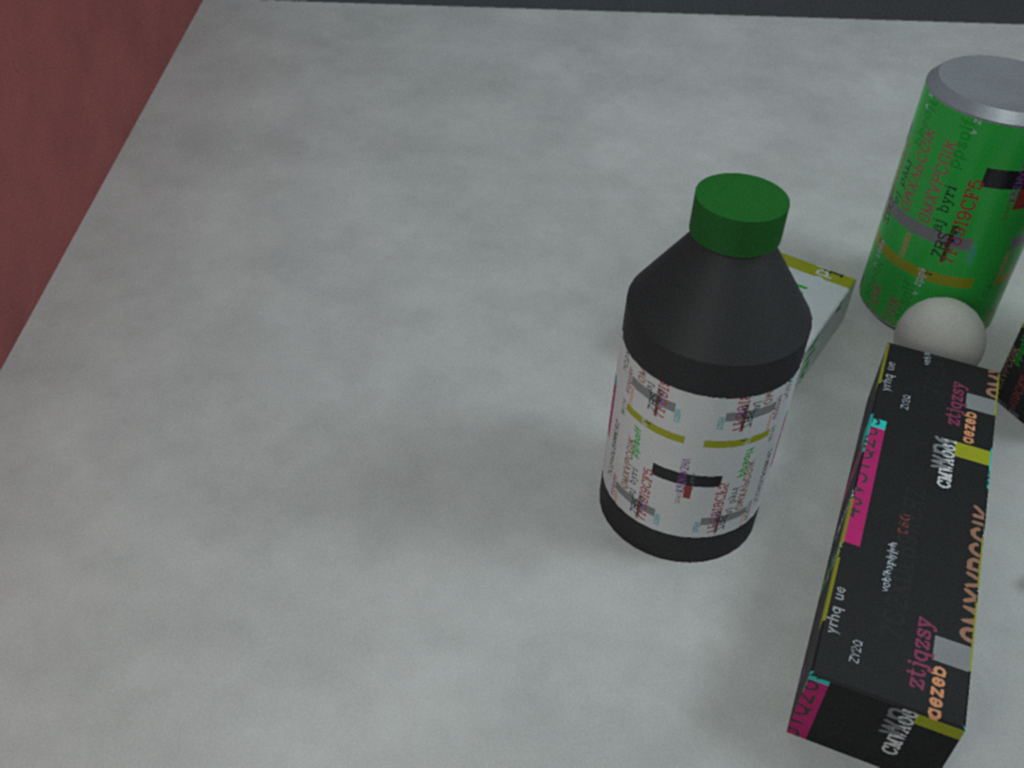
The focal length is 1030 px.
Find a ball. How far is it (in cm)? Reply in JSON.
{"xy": [943, 330], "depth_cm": 45.6}
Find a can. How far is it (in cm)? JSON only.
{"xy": [954, 194], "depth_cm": 45.4}
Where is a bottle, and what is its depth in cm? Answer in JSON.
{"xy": [705, 377], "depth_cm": 33.5}
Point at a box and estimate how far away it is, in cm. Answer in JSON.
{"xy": [904, 569], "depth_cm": 35.2}
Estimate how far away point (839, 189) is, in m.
0.62
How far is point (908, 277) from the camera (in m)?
0.49
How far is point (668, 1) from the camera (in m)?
3.24
